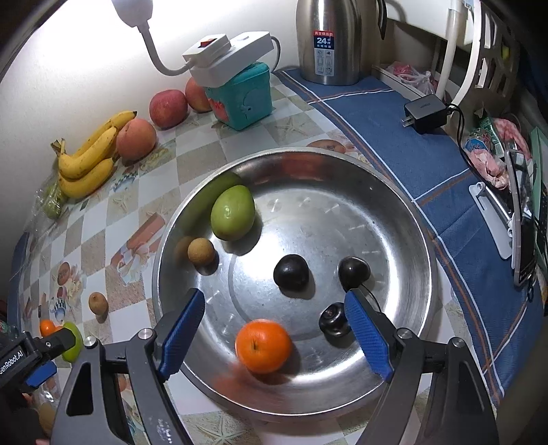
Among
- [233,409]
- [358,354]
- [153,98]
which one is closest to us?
[233,409]

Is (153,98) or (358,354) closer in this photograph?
(358,354)

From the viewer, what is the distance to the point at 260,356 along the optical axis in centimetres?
12.0

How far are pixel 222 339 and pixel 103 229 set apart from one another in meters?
0.232

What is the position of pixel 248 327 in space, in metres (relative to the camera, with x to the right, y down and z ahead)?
(-0.017, 0.064, 0.136)

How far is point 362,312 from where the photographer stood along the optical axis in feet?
0.283

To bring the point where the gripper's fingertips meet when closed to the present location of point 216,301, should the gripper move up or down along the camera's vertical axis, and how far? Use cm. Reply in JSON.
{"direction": "down", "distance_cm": 2.1}

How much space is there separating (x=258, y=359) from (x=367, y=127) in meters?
0.300

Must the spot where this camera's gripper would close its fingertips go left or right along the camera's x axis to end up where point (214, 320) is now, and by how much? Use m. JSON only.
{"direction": "left", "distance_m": 0.051}

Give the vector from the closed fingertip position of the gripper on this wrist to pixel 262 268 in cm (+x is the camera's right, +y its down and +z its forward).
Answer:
(-1.0, -0.7, 5.2)

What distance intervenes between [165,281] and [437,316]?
0.800 ft

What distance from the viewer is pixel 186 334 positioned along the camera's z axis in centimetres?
8.0

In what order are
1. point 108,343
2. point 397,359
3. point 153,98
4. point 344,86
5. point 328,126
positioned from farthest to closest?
point 344,86, point 153,98, point 328,126, point 108,343, point 397,359

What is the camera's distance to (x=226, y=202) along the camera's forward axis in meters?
0.175

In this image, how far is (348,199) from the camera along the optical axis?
19.2cm

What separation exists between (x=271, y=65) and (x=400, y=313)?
0.489 meters

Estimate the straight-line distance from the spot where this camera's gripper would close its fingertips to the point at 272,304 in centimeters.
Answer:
4.3

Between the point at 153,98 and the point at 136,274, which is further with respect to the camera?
the point at 153,98

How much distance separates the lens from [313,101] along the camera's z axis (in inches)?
11.24

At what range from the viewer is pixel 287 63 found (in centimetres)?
35.8

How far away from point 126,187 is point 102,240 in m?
0.086

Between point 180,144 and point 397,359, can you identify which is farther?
point 180,144

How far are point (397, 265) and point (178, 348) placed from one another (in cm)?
17.1

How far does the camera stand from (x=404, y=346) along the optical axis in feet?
0.194

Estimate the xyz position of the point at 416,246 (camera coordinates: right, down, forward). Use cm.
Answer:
(11.8, 0.9, 14.3)

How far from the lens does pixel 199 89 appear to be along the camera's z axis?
26.7cm

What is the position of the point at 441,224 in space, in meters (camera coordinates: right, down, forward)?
(0.183, -0.012, 0.172)
